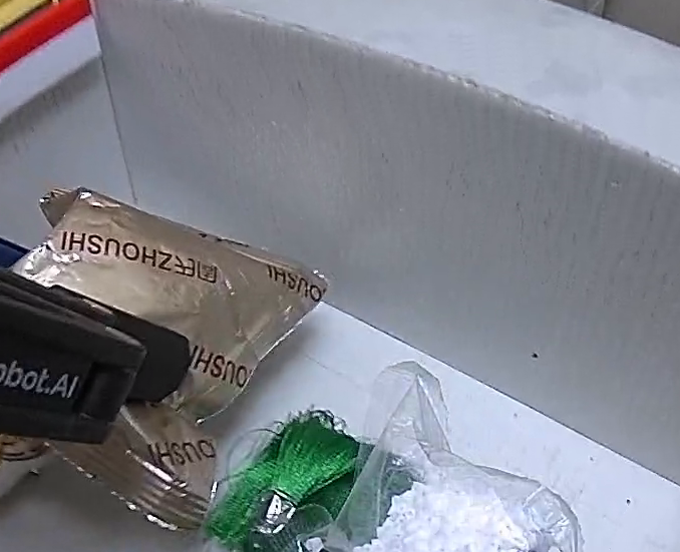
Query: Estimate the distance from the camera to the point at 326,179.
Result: 233 millimeters
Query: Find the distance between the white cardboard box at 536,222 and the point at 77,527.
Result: 168 millimeters
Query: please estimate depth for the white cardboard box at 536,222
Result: 194 millimeters
